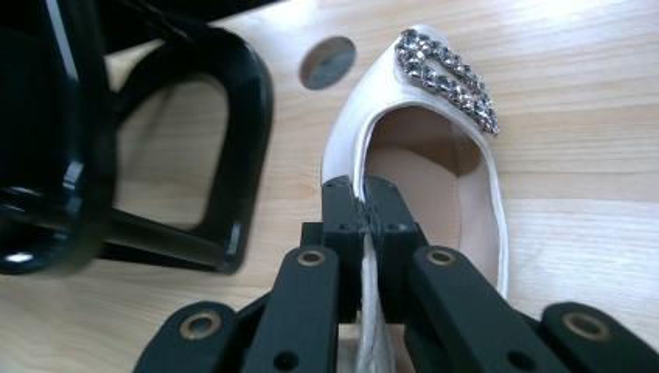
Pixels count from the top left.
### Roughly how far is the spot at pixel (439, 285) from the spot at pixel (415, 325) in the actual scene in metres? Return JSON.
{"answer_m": 0.015}

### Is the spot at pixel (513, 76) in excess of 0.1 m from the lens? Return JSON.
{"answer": true}

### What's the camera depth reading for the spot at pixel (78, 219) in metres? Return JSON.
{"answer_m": 0.144}

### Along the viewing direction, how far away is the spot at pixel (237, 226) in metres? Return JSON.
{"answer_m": 0.228}

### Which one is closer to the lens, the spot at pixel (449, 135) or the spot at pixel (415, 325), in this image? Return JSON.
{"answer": "spot at pixel (415, 325)"}

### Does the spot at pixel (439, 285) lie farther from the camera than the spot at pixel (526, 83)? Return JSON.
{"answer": false}

